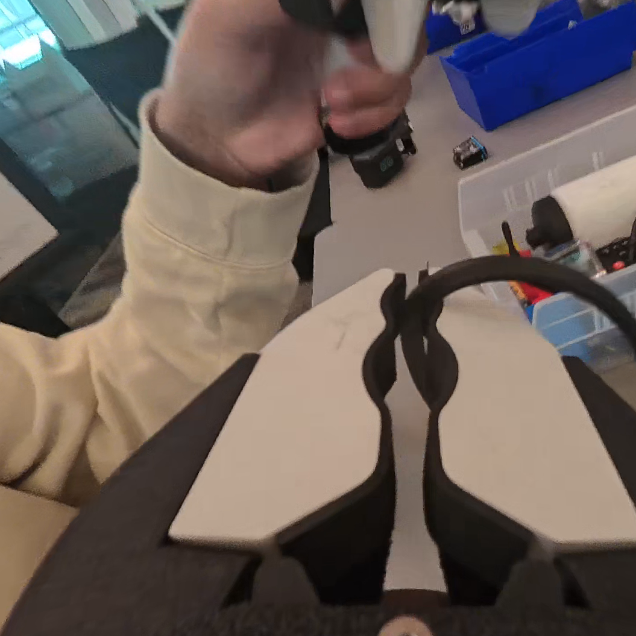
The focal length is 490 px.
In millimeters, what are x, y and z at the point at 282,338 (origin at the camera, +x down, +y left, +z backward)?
(4, 6, -103)

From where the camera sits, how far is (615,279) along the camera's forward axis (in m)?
0.28

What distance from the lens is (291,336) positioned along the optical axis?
4.05 inches

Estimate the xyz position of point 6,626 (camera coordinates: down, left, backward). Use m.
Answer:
(0.034, 0.033, -0.063)

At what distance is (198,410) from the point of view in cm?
8.8

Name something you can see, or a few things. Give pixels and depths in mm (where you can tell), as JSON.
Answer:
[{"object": "thin black cable", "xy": [554, 278]}, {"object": "cream sleeve", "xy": [222, 222], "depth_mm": 282}]

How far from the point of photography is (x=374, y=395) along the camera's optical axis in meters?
0.09

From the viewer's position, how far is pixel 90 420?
407 mm

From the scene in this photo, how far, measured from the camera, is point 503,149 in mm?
709

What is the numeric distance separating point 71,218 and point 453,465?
26.87 inches

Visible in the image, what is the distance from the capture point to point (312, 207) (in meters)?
1.16

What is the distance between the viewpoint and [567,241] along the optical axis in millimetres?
405
